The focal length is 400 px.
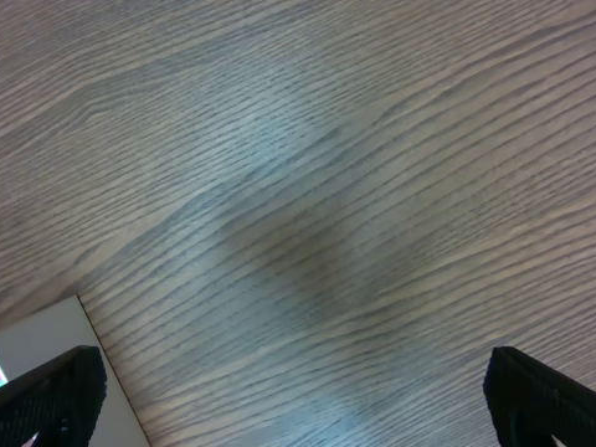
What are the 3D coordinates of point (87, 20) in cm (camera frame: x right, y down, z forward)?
(-14.4, -13.9, 27.0)

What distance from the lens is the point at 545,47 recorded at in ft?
0.936

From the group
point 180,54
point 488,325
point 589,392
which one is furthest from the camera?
point 488,325

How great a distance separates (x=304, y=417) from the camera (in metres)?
0.297

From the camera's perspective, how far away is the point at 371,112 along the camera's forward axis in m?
0.283

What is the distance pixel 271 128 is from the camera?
28.1 cm

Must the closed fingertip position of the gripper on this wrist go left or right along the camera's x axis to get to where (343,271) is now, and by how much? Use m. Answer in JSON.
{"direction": "right", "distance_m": 0.035}

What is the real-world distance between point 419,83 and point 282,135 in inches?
4.03

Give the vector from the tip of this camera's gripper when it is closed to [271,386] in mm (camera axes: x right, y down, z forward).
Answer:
(-17, 85, 200)

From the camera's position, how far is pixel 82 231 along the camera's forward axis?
0.280 metres

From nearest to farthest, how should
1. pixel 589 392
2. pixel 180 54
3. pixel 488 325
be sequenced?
pixel 589 392 → pixel 180 54 → pixel 488 325

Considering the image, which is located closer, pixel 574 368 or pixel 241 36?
pixel 241 36

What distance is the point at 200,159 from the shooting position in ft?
0.920

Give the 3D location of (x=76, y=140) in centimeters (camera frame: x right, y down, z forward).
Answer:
(-15.5, -5.8, 27.6)

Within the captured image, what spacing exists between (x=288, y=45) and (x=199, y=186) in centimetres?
11.6

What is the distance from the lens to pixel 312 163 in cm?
28.4

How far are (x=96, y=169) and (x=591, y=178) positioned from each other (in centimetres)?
35.4

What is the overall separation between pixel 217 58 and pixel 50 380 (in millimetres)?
247

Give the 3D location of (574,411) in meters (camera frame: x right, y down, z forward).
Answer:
(0.046, 0.031, 0.067)

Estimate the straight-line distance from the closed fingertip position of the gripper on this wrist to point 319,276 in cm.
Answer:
19.6

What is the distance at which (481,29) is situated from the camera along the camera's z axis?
282 millimetres

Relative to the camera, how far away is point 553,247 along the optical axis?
0.296 m

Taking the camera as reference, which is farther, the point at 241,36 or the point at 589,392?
the point at 241,36

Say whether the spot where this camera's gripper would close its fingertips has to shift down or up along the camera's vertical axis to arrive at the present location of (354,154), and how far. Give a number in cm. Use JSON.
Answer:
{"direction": "up", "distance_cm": 8.3}

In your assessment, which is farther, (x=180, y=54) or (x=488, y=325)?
(x=488, y=325)

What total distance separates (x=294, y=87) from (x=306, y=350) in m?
0.188

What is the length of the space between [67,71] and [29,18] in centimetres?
4.4
